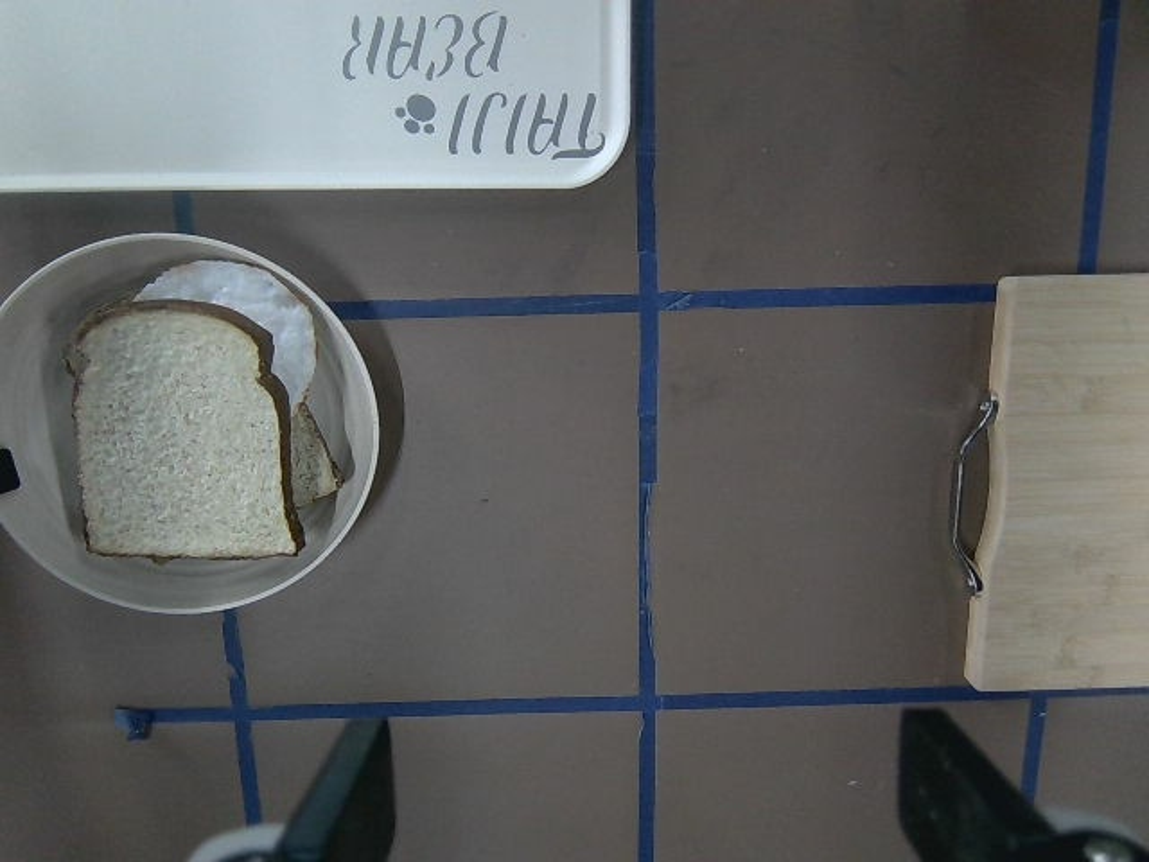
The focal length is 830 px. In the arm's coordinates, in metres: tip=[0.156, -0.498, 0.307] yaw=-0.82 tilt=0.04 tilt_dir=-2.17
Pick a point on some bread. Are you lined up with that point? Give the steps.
Bread: at (182, 413)
Spot straight below the gripper: (595, 450)
Gap right in the image ≈ -0.208 m
Gap up in the image ≈ 0.030 m
Image right, in the arm's axes = (cos(yaw), sin(yaw)) = (cos(-0.82), sin(-0.82)) = (0.682, -0.731)
Image up, in the arm's axes = (-sin(yaw), cos(yaw)) = (0.731, 0.682)
Move = gap right · image right + gap up · image up = -0.208 · (0.682, -0.731) + 0.030 · (0.731, 0.682) = (-0.120, 0.173) m
Target = tip + move = (0.156, -0.498) + (-0.120, 0.173) = (0.036, -0.325) m
Length of the move = √((-0.120)² + 0.173²) = 0.211 m
Lined up (within 0.02 m)? 0.211 ≥ 0.02, so no
